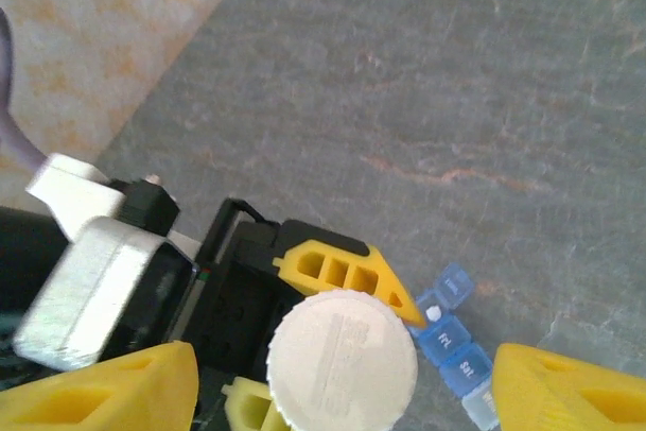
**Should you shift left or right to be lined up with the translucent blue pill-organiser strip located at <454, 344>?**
right

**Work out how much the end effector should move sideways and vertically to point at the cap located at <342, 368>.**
0.0 inches left, 0.6 inches down

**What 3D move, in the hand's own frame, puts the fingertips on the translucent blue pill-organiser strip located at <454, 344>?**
3.6 inches right, 7.1 inches down, 7.6 inches forward

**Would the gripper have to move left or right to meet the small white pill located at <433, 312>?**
right

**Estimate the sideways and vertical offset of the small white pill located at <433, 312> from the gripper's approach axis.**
3.1 inches right, 6.9 inches down

